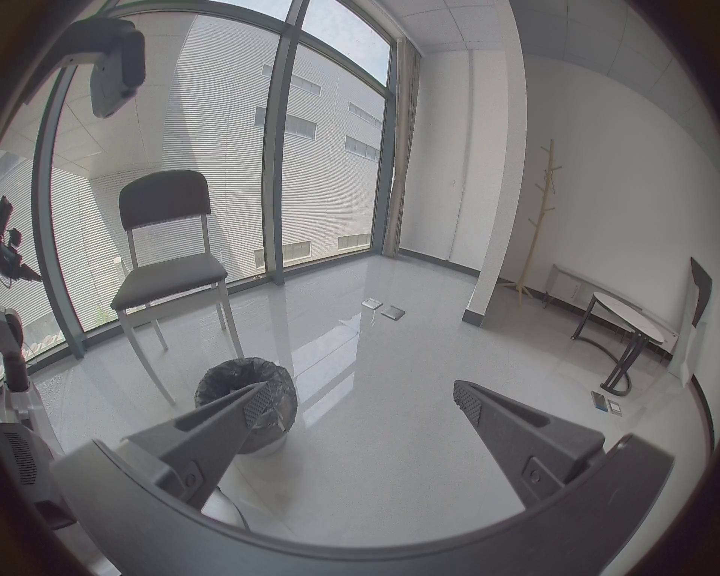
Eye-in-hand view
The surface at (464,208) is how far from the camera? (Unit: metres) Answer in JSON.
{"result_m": 2.052}
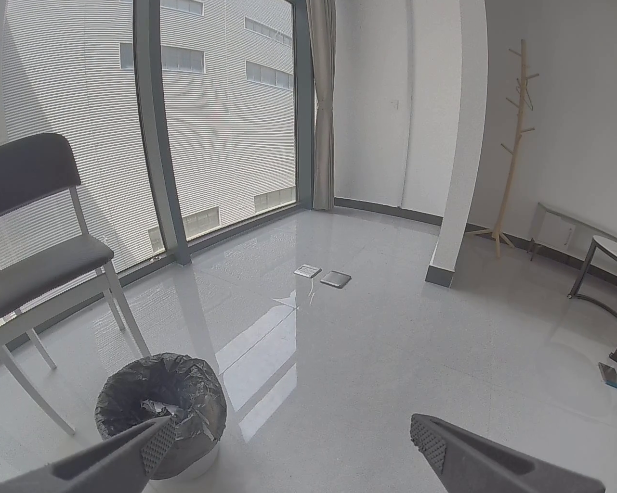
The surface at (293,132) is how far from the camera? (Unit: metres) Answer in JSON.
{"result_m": 2.349}
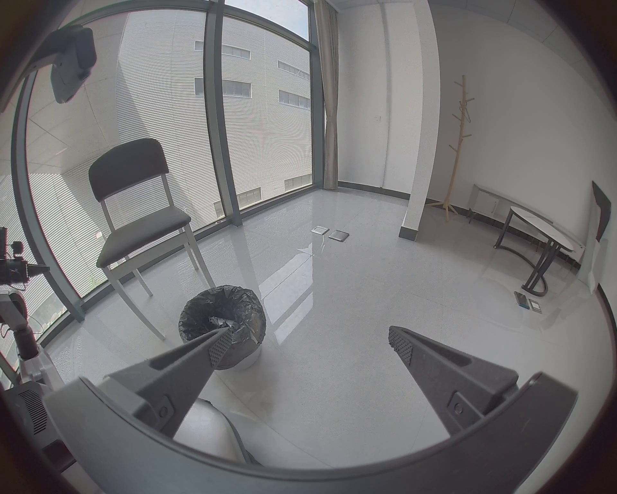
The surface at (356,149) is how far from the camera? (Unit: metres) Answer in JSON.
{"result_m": 2.161}
